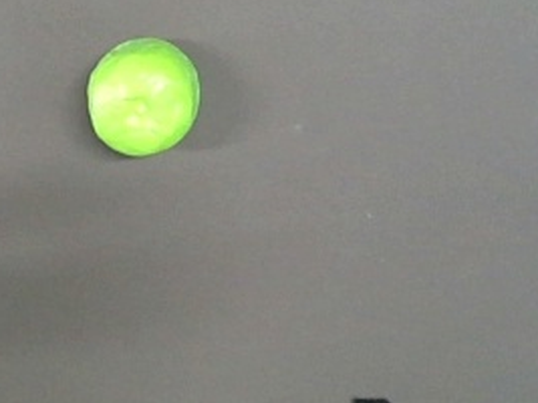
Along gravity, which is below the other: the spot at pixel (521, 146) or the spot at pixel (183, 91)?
spot at pixel (521, 146)
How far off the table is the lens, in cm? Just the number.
54.5
